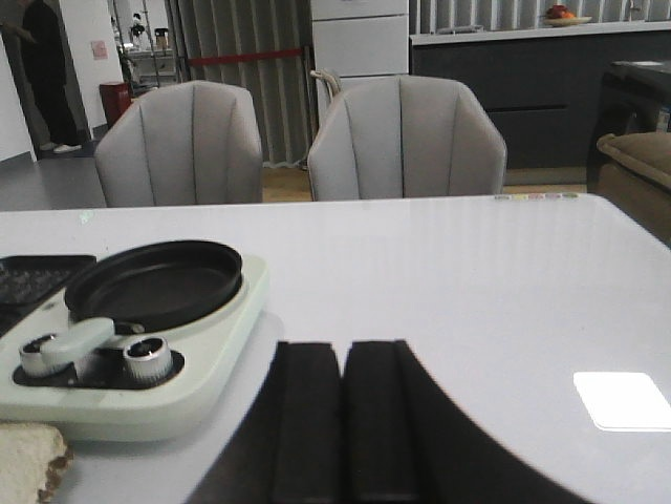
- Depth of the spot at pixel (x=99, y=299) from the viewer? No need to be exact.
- 52 cm
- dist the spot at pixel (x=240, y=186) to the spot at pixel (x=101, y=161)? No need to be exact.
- 40 cm
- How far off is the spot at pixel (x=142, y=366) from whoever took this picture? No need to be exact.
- 38 cm
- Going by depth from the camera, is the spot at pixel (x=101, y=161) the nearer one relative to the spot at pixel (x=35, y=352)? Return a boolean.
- false
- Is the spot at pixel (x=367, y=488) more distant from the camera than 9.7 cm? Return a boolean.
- false
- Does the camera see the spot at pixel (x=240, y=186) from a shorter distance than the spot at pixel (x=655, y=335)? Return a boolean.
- false
